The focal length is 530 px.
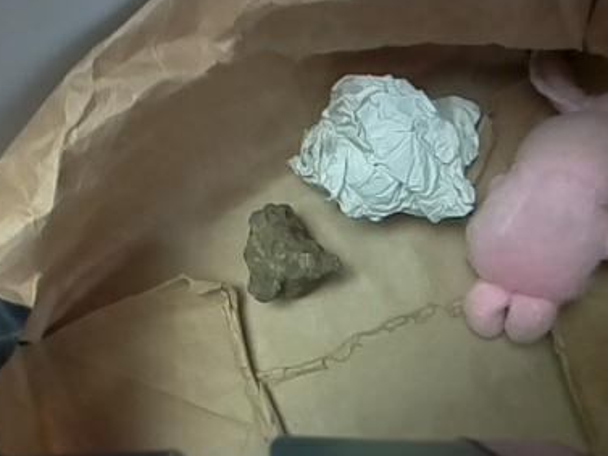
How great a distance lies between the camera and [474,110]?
0.19m

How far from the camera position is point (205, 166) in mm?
205

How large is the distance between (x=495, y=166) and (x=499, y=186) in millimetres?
17

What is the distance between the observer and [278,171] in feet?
0.70

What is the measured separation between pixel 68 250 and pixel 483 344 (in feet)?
0.50

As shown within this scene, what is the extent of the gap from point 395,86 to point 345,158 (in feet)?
0.08

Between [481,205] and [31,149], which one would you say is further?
[481,205]

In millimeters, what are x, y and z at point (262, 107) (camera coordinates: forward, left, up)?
(198, 15, 43)

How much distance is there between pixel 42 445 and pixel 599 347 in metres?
0.21

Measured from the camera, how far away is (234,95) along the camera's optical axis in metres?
0.19

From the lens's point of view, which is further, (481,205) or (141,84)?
(481,205)

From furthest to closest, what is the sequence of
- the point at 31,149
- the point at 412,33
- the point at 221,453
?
the point at 221,453
the point at 412,33
the point at 31,149

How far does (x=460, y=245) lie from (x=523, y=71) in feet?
0.21

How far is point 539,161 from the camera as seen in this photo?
17.9 centimetres

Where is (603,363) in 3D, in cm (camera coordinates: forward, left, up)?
(19.2, -10.4, -4.6)

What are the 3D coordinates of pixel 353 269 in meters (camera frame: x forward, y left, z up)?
(0.208, -0.019, -0.016)

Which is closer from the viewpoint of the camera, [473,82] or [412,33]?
[412,33]

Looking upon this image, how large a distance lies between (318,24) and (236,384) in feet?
0.43

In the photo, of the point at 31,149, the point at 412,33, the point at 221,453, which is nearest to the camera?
the point at 31,149

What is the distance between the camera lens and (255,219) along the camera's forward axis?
0.637 feet

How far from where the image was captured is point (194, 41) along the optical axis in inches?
5.38

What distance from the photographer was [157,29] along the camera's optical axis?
0.13m

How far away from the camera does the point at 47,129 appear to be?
0.409 ft
